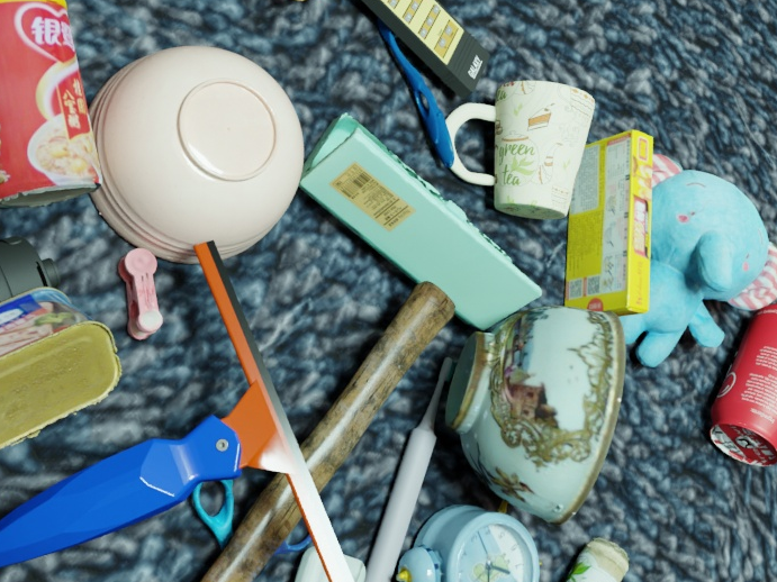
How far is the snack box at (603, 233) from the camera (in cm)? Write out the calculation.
Edge pixels: (622, 132), (617, 315)
Actual span: about 15.3 cm
Span in pixels = sqrt((622 - 617)^2 + (315 - 132)^2) = 183 px
Focal length: about 1030 px
Distance from the camera = focal length * actual span / span in pixels = 1030 * 15.3 / 183 = 86.1 cm
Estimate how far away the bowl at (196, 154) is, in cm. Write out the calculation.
Edge pixels: (193, 46), (193, 263)
Actual span: about 14.3 cm
Span in pixels = 263 - 46 = 217 px
Distance from the camera = focal length * actual span / span in pixels = 1030 * 14.3 / 217 = 67.9 cm
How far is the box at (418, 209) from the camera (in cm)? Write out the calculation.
Edge pixels: (316, 144), (514, 312)
Actual span: about 19.0 cm
Span in pixels = sqrt((514 - 316)^2 + (312 - 144)^2) = 260 px
Distance from the camera = focal length * actual span / span in pixels = 1030 * 19.0 / 260 = 75.3 cm
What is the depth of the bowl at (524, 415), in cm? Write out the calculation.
Edge pixels: (548, 306), (548, 522)
Actual span: about 15.6 cm
Span in pixels = 522 - 306 = 216 px
Distance from the camera = focal length * actual span / span in pixels = 1030 * 15.6 / 216 = 74.4 cm
